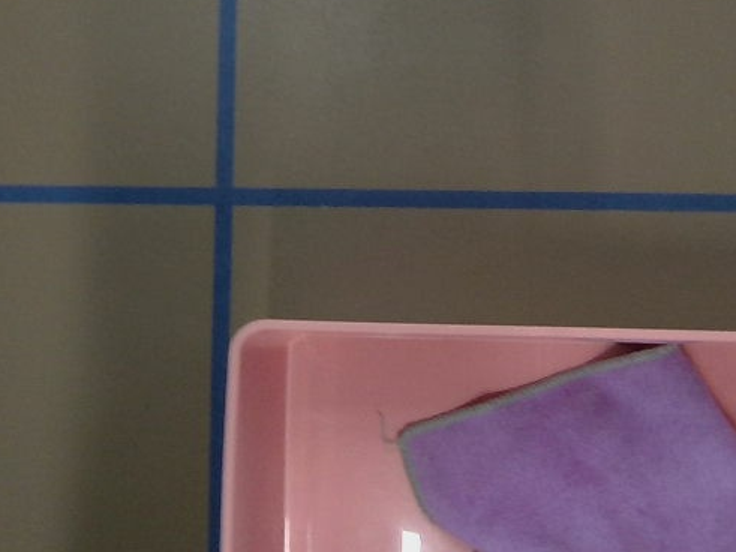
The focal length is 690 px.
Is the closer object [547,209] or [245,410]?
[245,410]

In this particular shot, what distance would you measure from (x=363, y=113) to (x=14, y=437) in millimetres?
267

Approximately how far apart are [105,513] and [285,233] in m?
0.185

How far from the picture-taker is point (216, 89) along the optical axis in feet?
1.295

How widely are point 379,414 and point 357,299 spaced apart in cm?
6.5

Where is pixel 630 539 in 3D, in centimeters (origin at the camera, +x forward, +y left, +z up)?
(36.8, -14.0, -14.0)

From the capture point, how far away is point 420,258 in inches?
15.30

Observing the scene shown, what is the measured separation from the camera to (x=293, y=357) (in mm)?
386

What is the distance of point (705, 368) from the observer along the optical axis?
380 millimetres

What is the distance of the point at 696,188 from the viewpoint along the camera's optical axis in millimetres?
385

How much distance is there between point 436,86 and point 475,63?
0.026m

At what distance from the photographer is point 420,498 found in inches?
14.90

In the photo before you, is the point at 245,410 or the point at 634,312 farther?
the point at 634,312

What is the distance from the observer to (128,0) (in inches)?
15.65

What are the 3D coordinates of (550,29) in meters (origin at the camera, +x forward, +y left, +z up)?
(0.390, -0.104, 0.140)

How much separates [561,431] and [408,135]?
18.4 cm

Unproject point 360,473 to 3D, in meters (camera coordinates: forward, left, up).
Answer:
(0.384, 0.004, -0.109)

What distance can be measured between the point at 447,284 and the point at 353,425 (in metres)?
0.094

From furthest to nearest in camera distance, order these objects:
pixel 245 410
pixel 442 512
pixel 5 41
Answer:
pixel 5 41, pixel 442 512, pixel 245 410

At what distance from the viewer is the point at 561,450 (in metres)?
0.377

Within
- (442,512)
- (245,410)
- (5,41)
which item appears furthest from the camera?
(5,41)

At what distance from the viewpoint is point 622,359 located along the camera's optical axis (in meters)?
0.376

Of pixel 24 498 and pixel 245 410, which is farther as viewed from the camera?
pixel 24 498
